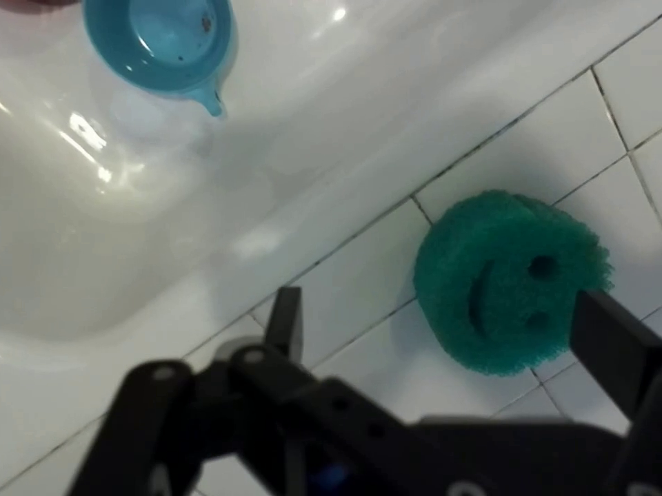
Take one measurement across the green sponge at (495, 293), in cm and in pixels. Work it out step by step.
True size ≈ 9.3 cm
Edges: (451, 356), (556, 208)
Size in the image = √((556 - 451)² + (356 - 208)²) = 181 px
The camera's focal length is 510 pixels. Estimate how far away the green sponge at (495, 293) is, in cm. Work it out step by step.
Depth = focal length · true size / size in the image = 510 · 9.3 / 181 = 26.2 cm
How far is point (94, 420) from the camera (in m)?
0.305
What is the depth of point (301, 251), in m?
0.278
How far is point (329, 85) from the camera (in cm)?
41.8
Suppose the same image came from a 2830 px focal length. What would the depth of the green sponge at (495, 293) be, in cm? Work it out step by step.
Depth = focal length · true size / size in the image = 2830 · 9.3 / 181 = 145.4 cm
